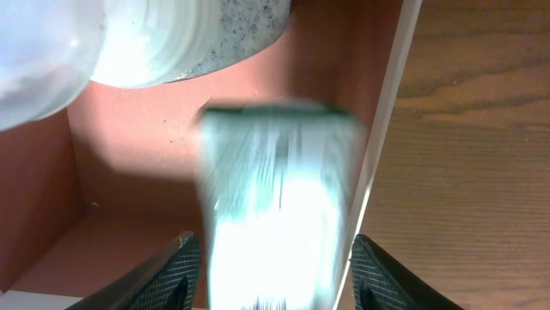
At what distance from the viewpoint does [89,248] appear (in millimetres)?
195

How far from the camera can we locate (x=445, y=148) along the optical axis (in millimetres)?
207

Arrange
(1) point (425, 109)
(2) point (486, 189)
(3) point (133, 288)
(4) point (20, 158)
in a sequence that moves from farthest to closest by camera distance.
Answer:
1. (2) point (486, 189)
2. (1) point (425, 109)
3. (4) point (20, 158)
4. (3) point (133, 288)

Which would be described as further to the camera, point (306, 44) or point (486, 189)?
point (486, 189)

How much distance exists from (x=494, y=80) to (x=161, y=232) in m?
0.266

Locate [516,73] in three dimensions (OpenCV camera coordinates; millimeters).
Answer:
(163, -54, 185)

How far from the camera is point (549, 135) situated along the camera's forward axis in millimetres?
203

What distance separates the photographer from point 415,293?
5.9cm

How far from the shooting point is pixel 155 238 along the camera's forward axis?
0.215m

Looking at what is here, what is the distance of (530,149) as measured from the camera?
20.7 cm

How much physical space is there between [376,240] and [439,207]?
2.29 inches

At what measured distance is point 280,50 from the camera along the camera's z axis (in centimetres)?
17.9

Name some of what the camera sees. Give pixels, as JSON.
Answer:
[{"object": "small green-and-white box", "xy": [275, 198]}]

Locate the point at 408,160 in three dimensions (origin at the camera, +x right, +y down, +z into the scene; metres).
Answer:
(0.104, 0.005, 0.212)

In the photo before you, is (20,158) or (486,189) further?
(486,189)

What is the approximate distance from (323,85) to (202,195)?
0.411 ft

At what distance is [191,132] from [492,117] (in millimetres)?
217

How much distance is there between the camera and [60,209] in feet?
0.643
